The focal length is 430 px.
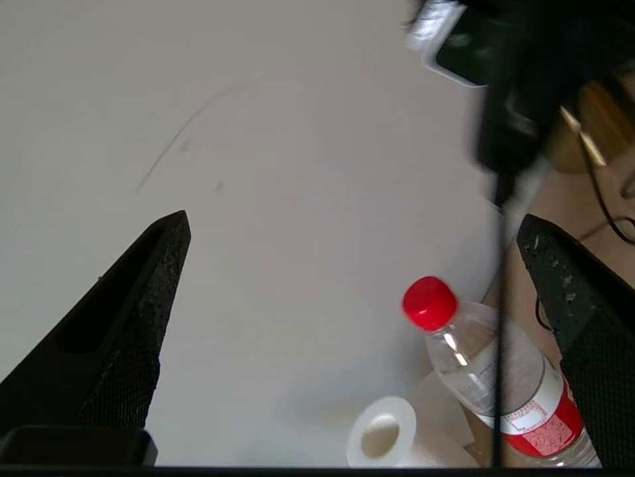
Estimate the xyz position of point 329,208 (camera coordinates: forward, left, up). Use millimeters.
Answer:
(469, -13, 33)

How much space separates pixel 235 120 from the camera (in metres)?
0.43

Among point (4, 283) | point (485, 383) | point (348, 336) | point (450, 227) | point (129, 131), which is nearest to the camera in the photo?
point (485, 383)

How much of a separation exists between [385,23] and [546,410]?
469 mm

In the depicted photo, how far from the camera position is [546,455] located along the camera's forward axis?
0.30m

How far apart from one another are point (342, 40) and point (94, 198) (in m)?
0.33

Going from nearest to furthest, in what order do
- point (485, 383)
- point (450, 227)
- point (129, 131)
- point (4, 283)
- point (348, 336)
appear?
point (485, 383), point (4, 283), point (129, 131), point (348, 336), point (450, 227)

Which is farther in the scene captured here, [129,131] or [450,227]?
[450,227]

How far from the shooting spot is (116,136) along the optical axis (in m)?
0.38

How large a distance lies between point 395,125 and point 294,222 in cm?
18.8

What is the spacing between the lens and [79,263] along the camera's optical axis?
355 mm

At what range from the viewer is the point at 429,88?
0.56 meters

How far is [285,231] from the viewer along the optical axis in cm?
44.3

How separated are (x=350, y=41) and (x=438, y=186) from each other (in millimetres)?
206

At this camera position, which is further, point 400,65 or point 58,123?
point 400,65

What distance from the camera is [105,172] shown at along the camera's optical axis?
37.4cm

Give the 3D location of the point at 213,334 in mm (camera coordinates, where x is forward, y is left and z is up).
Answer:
(395, 96, -89)

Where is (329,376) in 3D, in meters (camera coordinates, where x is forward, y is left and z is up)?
(0.441, -0.013, -0.142)

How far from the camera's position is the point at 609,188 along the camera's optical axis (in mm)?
523

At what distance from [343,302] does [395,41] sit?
337 mm

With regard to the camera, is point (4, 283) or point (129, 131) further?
point (129, 131)

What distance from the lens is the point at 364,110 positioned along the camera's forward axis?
50.8cm

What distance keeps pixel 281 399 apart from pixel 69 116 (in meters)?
0.32
